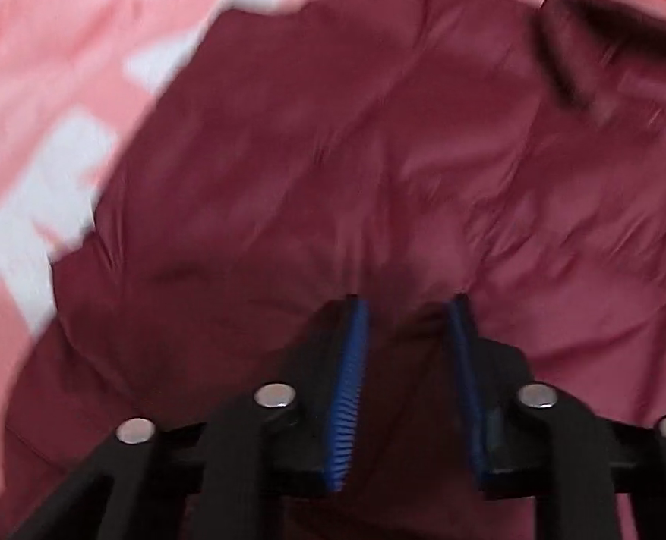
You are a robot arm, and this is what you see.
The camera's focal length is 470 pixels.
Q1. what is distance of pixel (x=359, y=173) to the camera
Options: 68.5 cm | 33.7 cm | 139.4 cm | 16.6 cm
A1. 16.6 cm

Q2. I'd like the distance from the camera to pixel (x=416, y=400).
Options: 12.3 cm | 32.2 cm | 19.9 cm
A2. 12.3 cm

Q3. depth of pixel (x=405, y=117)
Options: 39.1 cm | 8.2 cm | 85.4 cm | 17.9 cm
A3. 17.9 cm

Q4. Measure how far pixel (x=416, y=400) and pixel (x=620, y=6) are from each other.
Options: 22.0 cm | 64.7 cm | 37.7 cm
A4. 22.0 cm

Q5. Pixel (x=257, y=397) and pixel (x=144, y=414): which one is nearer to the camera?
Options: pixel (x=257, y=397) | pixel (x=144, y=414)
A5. pixel (x=257, y=397)

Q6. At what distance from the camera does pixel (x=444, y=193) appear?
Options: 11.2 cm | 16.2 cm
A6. 16.2 cm

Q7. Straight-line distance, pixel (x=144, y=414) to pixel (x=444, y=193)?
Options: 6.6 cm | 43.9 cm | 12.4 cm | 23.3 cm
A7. 12.4 cm

